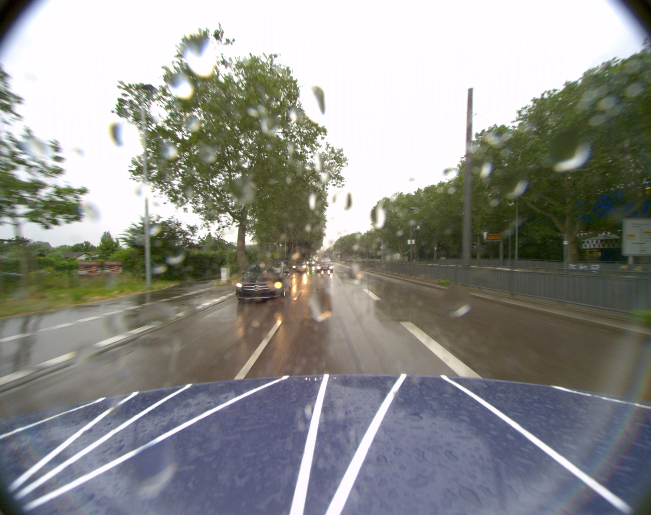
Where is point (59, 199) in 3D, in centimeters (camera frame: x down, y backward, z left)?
(-203, -772, 902)

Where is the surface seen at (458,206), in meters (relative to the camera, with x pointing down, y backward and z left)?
(-8.86, -38.12, -22.05)

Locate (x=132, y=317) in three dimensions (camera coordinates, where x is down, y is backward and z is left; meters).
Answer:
(1.68, -6.69, 5.67)

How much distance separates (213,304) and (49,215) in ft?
19.1

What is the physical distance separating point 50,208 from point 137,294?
14.2 ft

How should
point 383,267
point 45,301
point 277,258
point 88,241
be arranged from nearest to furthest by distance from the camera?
point 45,301 → point 383,267 → point 277,258 → point 88,241

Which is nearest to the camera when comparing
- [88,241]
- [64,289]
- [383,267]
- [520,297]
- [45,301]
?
[520,297]

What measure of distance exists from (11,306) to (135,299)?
10.3ft

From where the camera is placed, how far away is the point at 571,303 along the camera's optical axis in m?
5.66

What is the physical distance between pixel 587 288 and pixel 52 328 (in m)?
12.6

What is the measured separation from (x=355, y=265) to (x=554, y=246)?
34983 millimetres

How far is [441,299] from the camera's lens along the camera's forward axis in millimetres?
10913

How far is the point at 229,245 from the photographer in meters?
53.9

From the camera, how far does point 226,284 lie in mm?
14922

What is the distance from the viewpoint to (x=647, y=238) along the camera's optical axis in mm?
19690

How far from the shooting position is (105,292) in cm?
1040

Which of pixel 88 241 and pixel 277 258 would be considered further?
pixel 88 241

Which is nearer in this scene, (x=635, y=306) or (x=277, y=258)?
(x=635, y=306)

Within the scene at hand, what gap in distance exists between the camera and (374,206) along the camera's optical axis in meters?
78.1

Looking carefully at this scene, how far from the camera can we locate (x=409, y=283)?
13.5 metres

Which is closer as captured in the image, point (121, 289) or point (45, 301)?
point (45, 301)

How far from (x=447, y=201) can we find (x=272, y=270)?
40.5 meters

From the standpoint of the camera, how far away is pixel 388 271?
20.1 m
